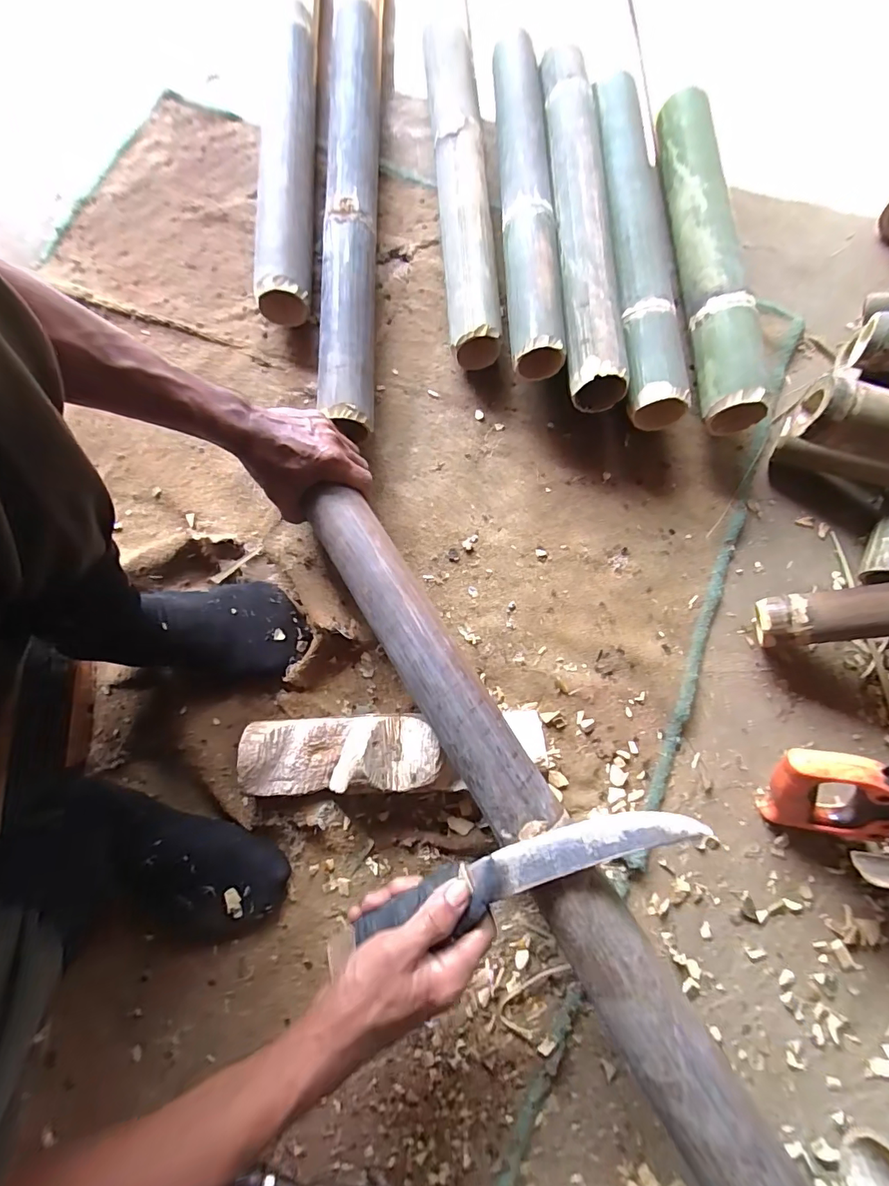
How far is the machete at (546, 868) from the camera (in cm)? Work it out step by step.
Edge pixels: (353, 940), (675, 813)
True size: about 27.2 cm
Size in pixels = sqrt((675 - 353)^2 + (940 - 813)^2) = 346 px
Focal length: about 460 px
Depth = focal length * true size / size in pixels = 460 * 27.2 / 346 = 36.2 cm
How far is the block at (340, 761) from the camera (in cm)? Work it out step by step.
Edge pixels: (237, 759), (441, 751)
True size: about 21.0 cm
Size in pixels = sqrt((441 - 237)^2 + (759 - 751)^2) = 204 px
Depth = focal length * true size / size in pixels = 460 * 21.0 / 204 = 47.4 cm
